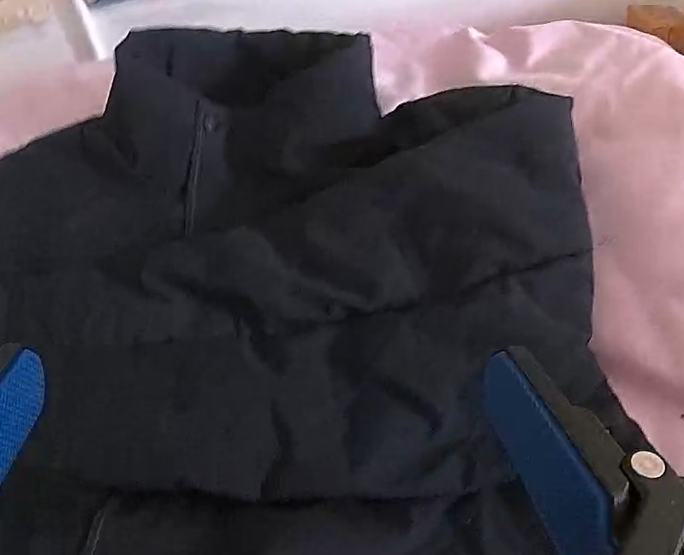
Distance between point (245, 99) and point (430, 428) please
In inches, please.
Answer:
About 11.7 inches
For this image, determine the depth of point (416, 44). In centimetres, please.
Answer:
About 48.4 centimetres
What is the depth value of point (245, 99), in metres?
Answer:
About 0.407 metres
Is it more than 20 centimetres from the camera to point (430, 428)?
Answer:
Yep
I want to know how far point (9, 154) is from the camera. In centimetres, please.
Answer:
About 40.2 centimetres
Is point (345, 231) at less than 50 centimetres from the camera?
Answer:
Yep
